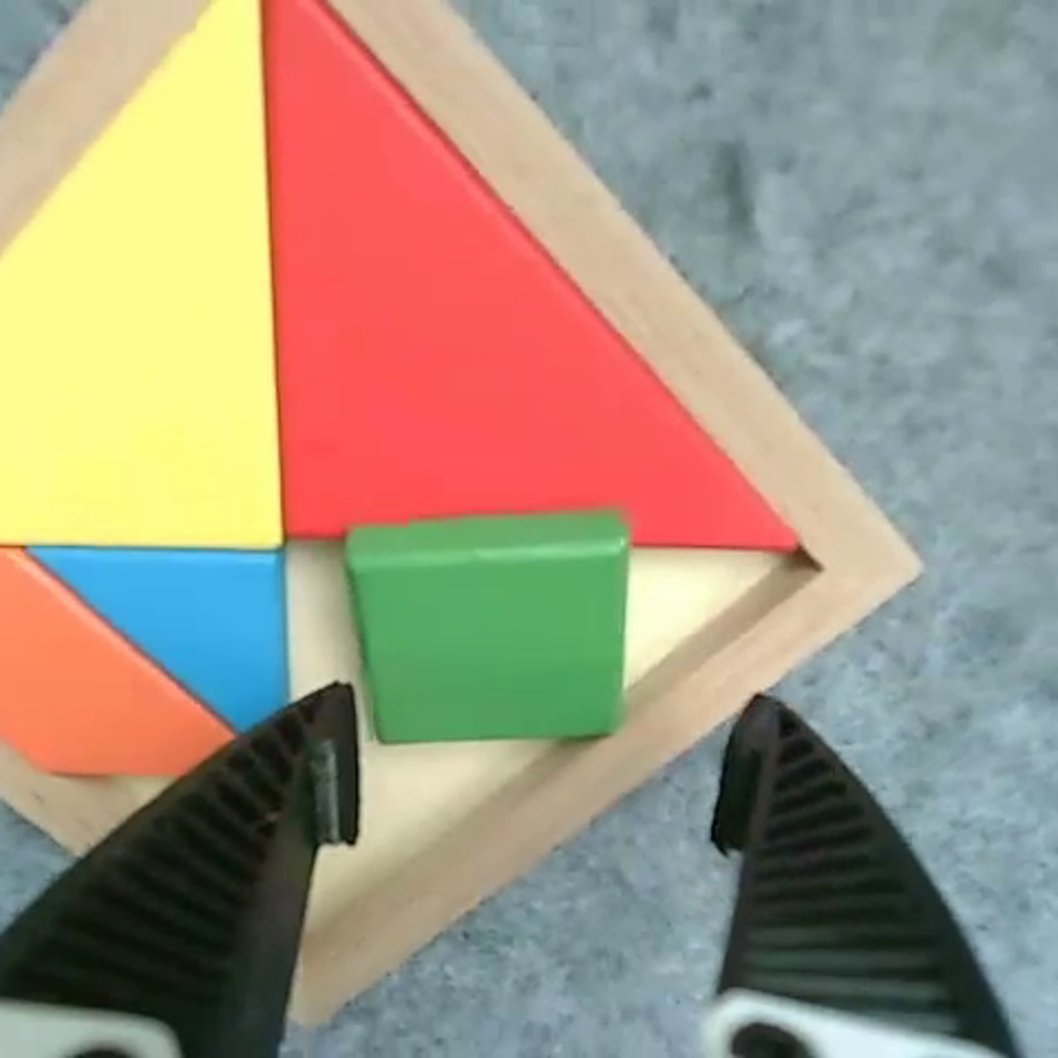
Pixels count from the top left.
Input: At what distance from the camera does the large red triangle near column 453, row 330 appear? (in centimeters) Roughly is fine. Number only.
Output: 12
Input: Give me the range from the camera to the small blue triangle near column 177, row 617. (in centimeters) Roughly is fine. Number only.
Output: 14
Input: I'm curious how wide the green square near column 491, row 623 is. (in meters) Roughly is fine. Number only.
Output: 0.04
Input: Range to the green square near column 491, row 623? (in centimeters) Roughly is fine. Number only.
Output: 13
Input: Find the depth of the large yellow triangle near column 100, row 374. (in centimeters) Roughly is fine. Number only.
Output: 12
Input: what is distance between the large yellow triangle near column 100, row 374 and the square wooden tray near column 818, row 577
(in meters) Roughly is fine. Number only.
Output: 0.10
